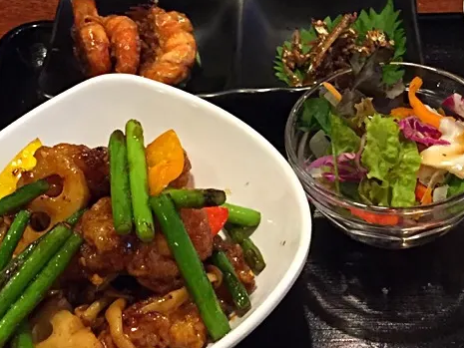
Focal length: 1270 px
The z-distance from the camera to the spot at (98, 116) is 56 cm.
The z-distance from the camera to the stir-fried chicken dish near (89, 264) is 48 cm.
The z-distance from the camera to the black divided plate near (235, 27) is 64 cm.
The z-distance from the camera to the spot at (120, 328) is 47 cm.
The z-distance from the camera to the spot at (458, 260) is 53 cm.
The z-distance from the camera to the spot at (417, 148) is 55 cm.
